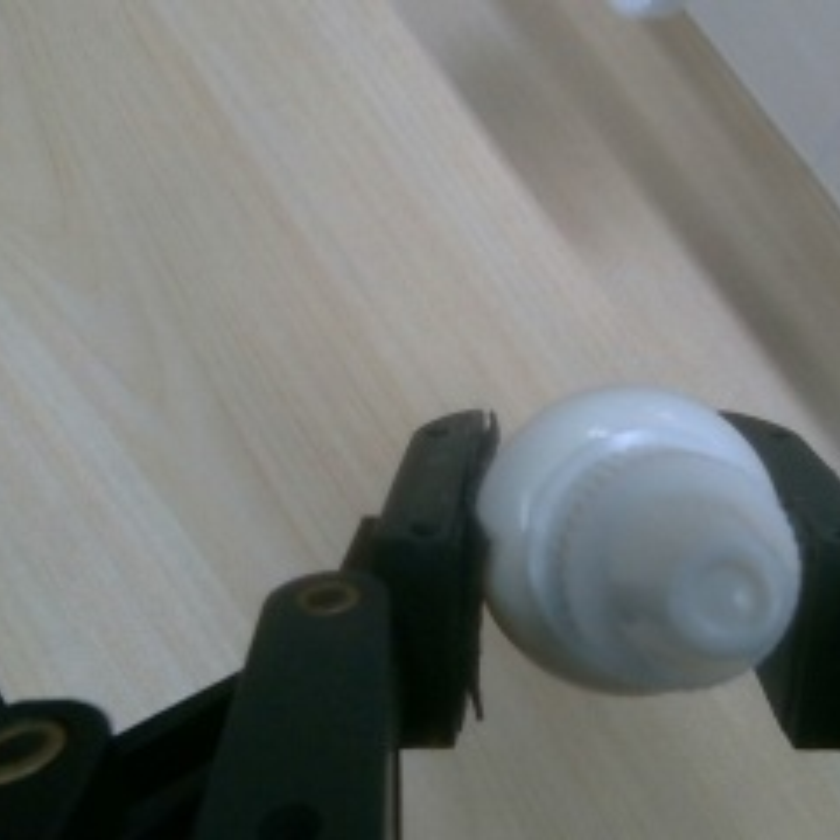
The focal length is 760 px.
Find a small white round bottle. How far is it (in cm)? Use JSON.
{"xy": [635, 533], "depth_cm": 6.7}
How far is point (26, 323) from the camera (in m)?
0.173
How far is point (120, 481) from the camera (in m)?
0.170
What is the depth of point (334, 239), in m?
0.175
